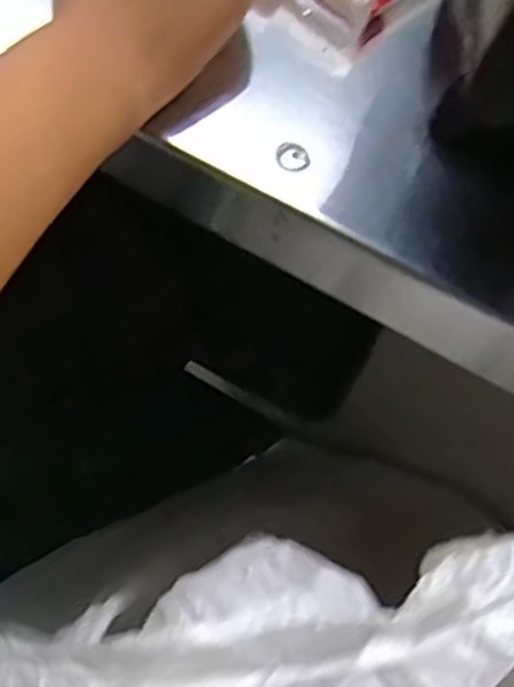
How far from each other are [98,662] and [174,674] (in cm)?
3.7

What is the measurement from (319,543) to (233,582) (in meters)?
0.34

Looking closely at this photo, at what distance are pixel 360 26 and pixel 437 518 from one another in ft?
1.54

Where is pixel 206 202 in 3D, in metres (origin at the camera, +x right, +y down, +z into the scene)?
(-0.023, -0.060, 0.342)

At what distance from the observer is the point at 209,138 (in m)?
0.44

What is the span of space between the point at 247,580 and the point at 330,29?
0.846ft

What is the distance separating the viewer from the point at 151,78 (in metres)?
0.31

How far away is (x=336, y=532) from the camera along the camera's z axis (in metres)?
0.72

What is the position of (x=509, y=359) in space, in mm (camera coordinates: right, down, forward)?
(98, 7, 320)

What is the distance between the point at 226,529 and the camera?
2.285 ft

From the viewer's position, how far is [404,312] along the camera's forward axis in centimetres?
32.9

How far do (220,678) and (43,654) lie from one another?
0.09m

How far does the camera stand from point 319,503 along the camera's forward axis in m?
0.72

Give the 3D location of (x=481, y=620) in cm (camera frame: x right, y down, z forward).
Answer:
(6.8, 8.5, 24.5)

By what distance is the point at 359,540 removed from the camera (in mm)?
714

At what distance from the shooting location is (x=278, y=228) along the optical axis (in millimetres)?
332

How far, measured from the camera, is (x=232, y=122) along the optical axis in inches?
17.03
